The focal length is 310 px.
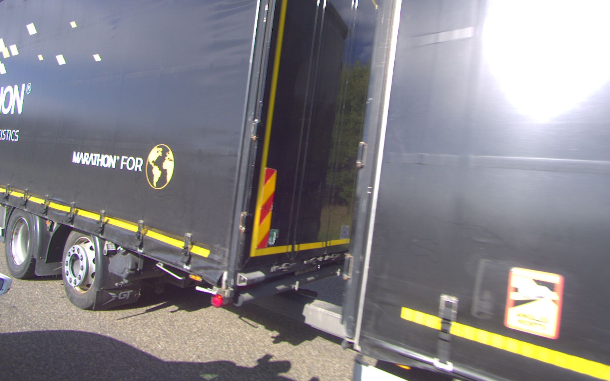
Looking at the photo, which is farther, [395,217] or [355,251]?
[355,251]

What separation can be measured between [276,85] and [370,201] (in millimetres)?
969

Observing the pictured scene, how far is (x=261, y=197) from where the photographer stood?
83.7 inches

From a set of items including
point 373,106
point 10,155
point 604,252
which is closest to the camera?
point 604,252

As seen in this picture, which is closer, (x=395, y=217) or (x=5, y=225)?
(x=395, y=217)

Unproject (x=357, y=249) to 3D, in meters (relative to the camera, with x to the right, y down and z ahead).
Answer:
(0.60, 0.56, 3.68)

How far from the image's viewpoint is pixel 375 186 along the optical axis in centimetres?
163

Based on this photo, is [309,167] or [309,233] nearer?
[309,167]

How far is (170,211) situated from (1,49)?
4.67 metres

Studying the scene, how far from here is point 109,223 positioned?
119 inches

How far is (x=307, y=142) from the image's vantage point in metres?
2.50

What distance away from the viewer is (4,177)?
432 cm

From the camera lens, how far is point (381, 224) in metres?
1.59

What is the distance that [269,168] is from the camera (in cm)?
215

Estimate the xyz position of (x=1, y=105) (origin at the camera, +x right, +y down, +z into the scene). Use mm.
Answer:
(-4340, -1285, 4466)

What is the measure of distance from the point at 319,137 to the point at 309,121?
0.52 ft

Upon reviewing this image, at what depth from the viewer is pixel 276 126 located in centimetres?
218

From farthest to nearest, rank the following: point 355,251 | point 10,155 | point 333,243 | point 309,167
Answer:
point 10,155 → point 355,251 → point 333,243 → point 309,167

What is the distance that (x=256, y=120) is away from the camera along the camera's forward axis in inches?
83.2

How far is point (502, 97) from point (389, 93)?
0.51 meters

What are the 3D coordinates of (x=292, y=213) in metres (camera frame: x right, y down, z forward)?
(-0.11, 0.11, 2.38)

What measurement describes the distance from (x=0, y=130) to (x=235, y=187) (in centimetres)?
443

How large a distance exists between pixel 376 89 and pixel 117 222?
2.70 m
